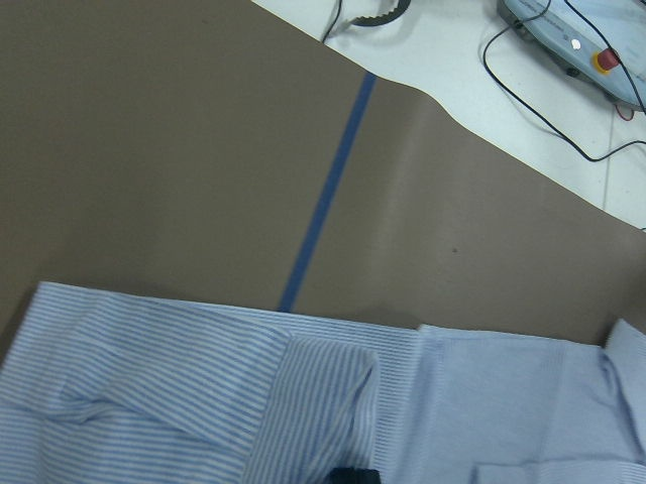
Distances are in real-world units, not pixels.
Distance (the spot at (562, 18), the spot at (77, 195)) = 67 cm
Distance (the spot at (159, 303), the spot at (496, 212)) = 29 cm
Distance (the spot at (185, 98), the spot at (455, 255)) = 24 cm
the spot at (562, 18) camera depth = 65 cm
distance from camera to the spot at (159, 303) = 28 cm
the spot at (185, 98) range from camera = 33 cm
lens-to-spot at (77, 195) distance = 28 cm
